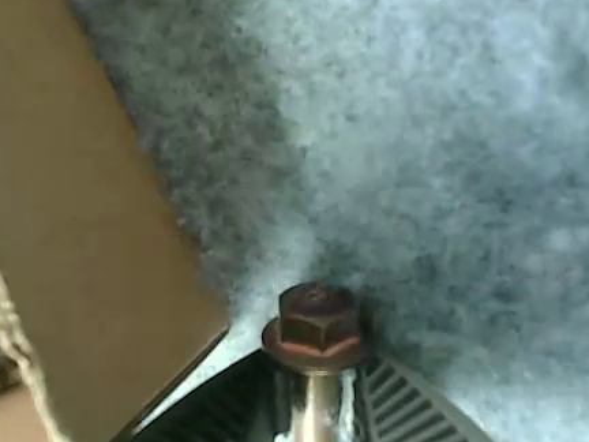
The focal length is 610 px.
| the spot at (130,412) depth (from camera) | 93 mm |
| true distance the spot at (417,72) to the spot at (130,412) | 69 mm |
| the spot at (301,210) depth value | 114 mm |
